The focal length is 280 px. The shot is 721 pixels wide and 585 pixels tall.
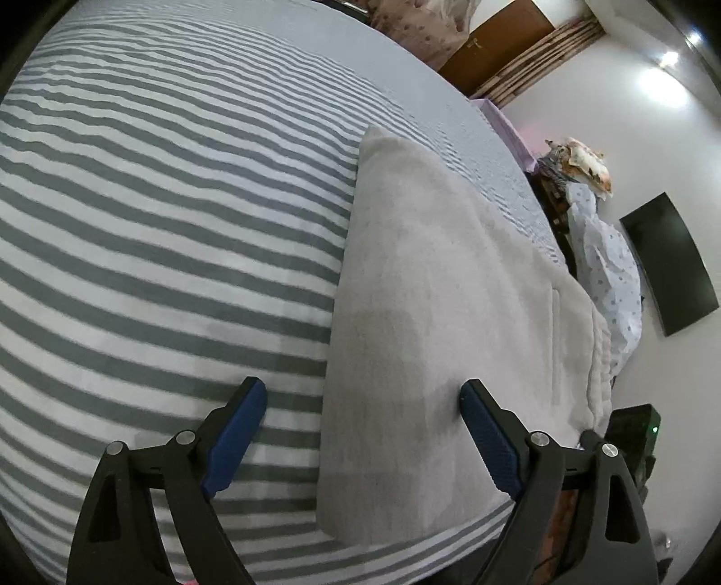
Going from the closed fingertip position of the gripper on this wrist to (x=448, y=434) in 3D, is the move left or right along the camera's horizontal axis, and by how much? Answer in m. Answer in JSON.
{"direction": "right", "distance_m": 0.036}

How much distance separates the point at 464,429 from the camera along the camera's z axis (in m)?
0.105

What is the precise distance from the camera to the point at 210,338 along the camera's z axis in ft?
0.343

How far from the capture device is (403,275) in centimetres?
11.8

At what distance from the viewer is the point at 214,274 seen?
0.375 feet

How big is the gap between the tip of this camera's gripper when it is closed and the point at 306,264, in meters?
0.065

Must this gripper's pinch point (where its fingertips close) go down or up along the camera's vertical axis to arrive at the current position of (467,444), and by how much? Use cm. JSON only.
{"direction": "down", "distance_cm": 2.7}

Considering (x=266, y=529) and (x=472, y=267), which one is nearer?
(x=266, y=529)

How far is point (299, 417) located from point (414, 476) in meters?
0.056

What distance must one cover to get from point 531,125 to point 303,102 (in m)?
3.401

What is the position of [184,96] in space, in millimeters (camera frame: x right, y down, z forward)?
(-128, -151, 127)

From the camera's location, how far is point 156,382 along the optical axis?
8.4cm

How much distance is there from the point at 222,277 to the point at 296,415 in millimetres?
71

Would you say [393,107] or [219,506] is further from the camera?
[393,107]

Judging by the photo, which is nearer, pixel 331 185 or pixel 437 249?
pixel 437 249

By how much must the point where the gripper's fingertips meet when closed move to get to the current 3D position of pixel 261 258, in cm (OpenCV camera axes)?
(-5.0, -5.7, 0.1)

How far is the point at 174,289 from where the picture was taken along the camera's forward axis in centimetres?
10.0

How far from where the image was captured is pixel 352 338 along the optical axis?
0.113m

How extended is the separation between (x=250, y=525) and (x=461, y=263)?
0.541 ft

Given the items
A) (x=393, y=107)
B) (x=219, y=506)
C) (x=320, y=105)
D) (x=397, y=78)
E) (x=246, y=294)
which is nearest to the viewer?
(x=219, y=506)

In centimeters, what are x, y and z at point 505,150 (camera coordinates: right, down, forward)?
(59.4, -63.1, 89.0)

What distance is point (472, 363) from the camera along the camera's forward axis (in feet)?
0.394

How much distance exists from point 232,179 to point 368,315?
10.9cm

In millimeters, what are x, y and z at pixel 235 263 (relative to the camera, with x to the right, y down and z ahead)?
(-60, -20, 122)

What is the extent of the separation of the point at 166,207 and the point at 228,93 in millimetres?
126

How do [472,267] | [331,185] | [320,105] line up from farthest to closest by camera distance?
[320,105]
[331,185]
[472,267]

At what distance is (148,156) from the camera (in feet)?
0.341
